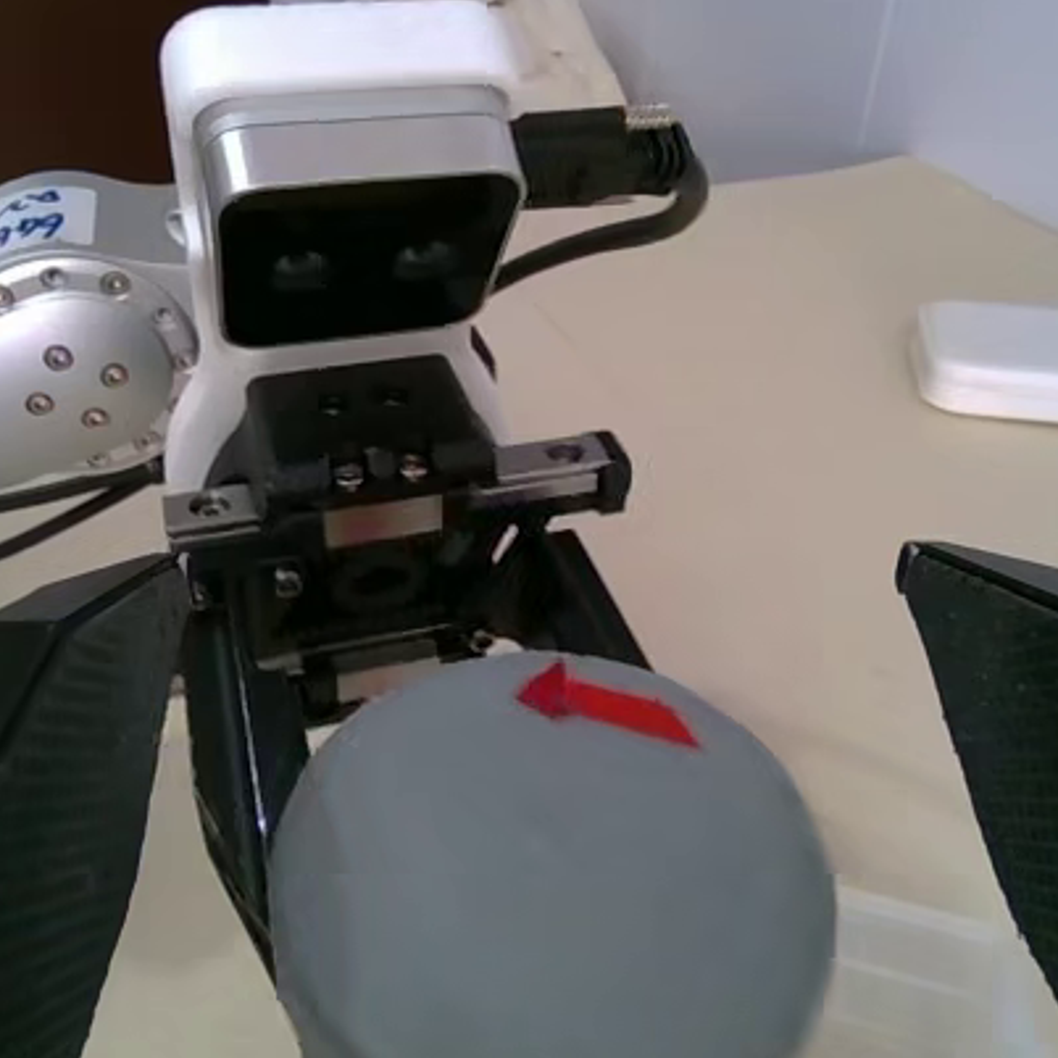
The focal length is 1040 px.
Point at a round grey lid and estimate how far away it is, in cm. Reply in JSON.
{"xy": [554, 909], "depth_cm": 7.7}
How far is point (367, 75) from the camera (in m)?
0.14
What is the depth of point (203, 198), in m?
0.14
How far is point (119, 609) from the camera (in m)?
0.08
